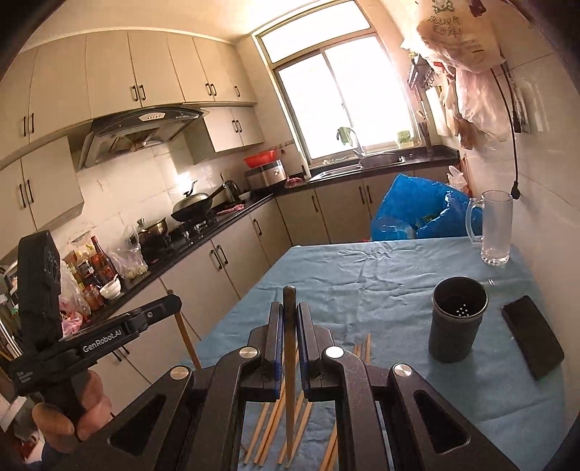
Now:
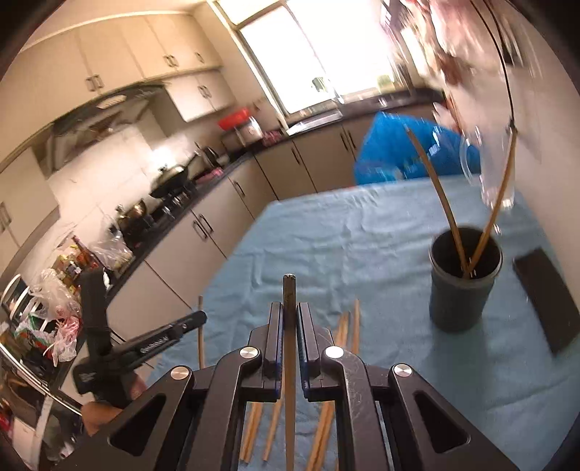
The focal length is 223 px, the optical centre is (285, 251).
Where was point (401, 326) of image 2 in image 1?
[405, 356]
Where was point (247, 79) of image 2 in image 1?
[278, 121]
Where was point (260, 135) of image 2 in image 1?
[283, 177]
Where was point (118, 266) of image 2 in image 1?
[132, 277]
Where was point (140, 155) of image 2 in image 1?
[167, 175]
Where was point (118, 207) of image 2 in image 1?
[140, 220]
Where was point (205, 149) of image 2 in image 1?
[229, 183]
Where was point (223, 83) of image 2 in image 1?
[255, 121]
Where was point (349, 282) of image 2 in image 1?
[363, 320]
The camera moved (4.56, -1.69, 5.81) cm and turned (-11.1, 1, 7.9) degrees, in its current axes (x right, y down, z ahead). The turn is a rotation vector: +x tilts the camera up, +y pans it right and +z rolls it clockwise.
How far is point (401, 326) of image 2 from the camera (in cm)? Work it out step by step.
In image 1: (405, 356)
Lens distortion: too large to triangulate
Depth ≈ 24.1 cm
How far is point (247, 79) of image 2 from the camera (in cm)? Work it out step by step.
In image 1: (278, 121)
Lens distortion: too large to triangulate
Depth ≈ 162.4 cm
